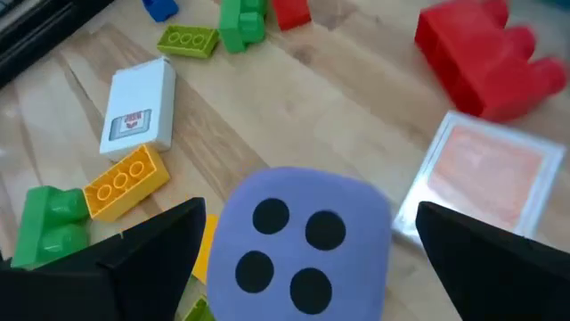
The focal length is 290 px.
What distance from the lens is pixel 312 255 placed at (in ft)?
0.403

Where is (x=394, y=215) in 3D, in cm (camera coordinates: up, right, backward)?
(-3.6, 7.4, -19.6)

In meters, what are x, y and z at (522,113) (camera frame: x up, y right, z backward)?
(0.033, 0.161, -0.196)

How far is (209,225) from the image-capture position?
0.193 m

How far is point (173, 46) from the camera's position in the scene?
0.303 metres

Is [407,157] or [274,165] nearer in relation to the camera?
[407,157]

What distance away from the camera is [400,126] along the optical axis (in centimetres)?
22.1

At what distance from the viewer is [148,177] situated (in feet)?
0.759

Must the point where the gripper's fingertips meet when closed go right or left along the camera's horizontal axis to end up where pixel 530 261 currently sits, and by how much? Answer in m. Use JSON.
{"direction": "right", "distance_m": 0.043}

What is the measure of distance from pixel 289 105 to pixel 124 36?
25.0 centimetres

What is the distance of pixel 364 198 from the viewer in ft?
0.431

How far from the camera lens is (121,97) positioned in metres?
0.282

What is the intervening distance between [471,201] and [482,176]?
0.72 inches

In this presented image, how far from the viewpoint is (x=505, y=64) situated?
0.187 m

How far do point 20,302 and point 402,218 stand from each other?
0.599ft

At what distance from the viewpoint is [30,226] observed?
229mm

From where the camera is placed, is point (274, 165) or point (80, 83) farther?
point (80, 83)

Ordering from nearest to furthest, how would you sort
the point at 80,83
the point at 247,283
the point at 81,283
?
the point at 81,283, the point at 247,283, the point at 80,83

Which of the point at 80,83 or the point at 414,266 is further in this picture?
the point at 80,83

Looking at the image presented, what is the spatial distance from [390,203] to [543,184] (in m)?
0.085

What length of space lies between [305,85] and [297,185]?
0.145 meters

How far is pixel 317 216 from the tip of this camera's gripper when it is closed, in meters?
0.021

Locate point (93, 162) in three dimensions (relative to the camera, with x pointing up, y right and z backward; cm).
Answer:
(-0.1, -18.9, -28.4)

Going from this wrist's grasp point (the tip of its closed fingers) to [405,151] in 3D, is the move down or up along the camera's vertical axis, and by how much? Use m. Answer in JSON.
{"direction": "up", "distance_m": 0.026}

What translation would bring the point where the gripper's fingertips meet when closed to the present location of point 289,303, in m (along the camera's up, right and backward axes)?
(-0.039, -0.009, -0.009)

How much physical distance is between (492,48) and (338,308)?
0.642 ft

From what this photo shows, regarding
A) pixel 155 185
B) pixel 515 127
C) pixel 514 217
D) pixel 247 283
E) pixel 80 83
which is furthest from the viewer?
pixel 80 83
